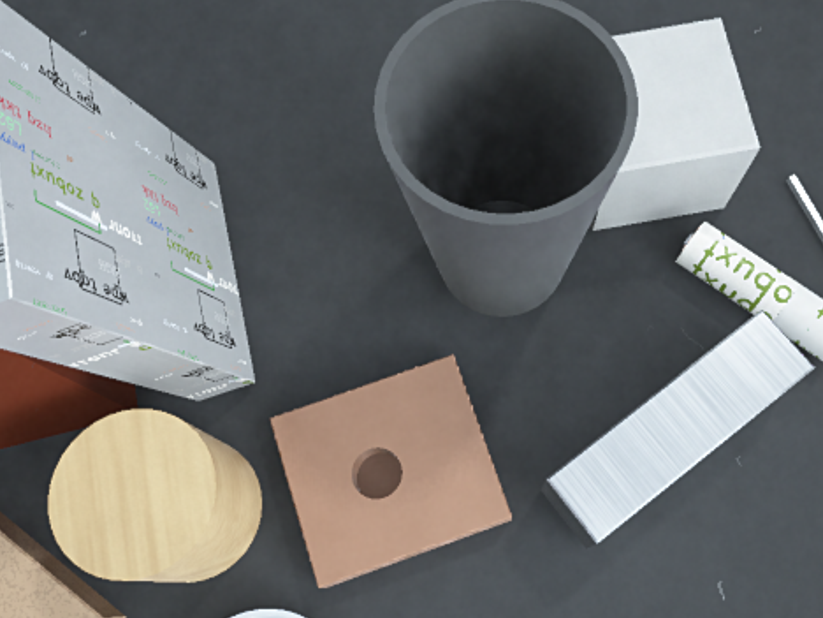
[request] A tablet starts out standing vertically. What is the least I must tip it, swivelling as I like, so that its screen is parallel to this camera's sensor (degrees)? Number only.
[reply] 72
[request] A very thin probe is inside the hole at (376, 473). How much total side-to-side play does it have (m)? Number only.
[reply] 0.018
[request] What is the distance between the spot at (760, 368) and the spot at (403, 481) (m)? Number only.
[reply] 0.125
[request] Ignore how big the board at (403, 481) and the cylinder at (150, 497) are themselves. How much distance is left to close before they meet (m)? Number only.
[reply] 0.013
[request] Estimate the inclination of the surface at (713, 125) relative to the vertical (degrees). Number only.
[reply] 90
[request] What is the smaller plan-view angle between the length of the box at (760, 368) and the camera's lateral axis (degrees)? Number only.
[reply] 36
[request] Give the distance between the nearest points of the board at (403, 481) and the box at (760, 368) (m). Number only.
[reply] 0.014
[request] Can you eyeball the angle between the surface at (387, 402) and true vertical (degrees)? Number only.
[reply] 90
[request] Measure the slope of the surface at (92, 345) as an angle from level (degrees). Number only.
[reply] 90
